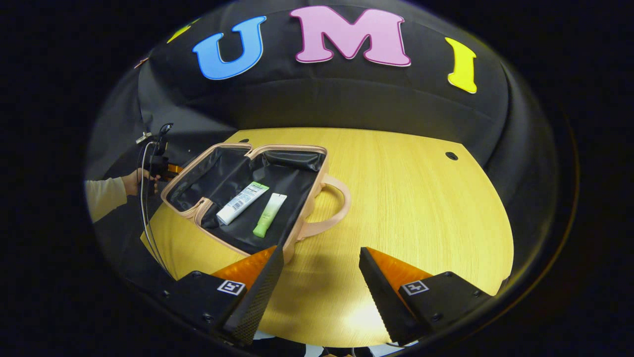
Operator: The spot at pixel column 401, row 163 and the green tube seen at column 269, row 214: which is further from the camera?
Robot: The spot at pixel column 401, row 163
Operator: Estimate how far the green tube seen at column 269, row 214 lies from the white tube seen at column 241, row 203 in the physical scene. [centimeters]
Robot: 8.1 centimeters
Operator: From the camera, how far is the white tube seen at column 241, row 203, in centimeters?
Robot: 34.4 centimeters
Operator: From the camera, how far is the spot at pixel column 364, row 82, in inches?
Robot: 15.9 inches
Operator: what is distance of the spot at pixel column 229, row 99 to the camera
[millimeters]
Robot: 491 millimeters
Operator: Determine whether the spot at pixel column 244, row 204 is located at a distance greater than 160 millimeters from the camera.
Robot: Yes
